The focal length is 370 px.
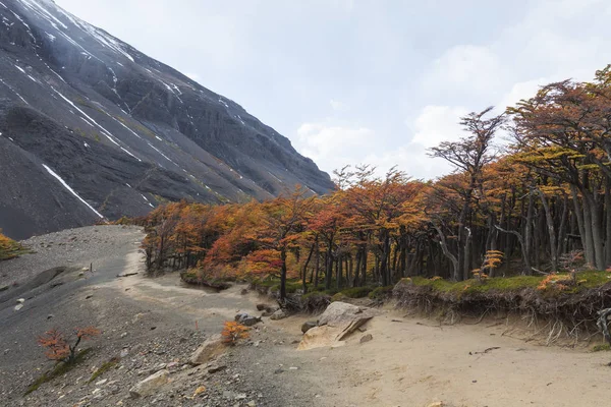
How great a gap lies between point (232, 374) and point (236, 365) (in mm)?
937

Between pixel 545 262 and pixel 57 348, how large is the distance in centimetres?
2589

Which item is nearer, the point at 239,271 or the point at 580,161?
the point at 580,161

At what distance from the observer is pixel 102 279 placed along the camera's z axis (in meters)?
36.5

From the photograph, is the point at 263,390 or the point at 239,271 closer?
the point at 263,390

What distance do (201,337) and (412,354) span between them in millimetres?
9870

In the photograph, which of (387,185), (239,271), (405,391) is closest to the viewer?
(405,391)

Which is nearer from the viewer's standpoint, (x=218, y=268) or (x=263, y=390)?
(x=263, y=390)

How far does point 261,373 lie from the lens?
33.2 ft

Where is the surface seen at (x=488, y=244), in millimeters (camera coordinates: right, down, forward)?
(10196, 2301, 20734)

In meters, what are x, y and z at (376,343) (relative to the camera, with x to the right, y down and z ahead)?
(2.30, 4.55, 12.07)

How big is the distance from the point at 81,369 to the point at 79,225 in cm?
7146

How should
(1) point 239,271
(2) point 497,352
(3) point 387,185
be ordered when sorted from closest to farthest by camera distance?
(2) point 497,352 → (3) point 387,185 → (1) point 239,271

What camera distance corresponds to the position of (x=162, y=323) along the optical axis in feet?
65.0

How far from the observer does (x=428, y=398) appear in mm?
7070

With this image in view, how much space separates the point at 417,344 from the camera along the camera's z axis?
1112cm

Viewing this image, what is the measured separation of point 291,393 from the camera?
845cm

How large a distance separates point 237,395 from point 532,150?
14.6m

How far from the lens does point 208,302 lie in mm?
25219

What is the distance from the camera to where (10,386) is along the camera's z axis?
50.5ft

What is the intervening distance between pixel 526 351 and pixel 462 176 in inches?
394

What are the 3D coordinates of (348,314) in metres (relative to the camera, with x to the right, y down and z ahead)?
(1.70, 4.37, 14.58)

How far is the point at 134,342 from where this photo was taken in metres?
17.0
